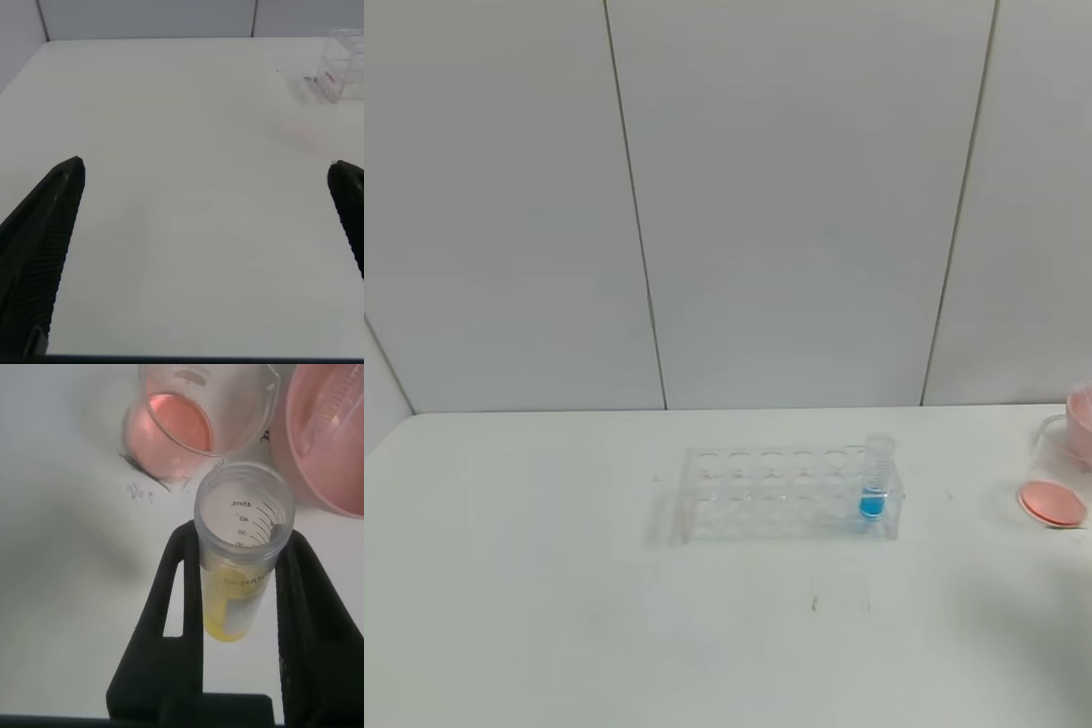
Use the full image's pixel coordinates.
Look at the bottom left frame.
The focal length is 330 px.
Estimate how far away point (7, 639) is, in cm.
24.4
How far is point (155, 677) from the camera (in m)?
0.071
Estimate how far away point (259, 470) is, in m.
0.107
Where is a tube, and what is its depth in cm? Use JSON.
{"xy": [237, 602], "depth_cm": 12.9}
